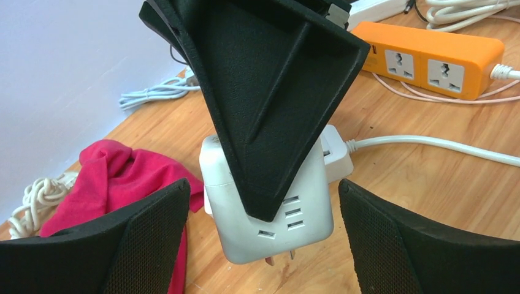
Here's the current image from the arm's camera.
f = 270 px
<question>Which side edge of the image, left or right, would the red cloth near (123, 173) reach if pushed sideways along the longest route out? Return JSON.</question>
<answer>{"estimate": "right"}</answer>
<question>Say someone nudges the red cloth near (123, 173) straight away from the middle of the picture. Would it slide left or right? Return JSON.</question>
<answer>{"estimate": "left"}</answer>
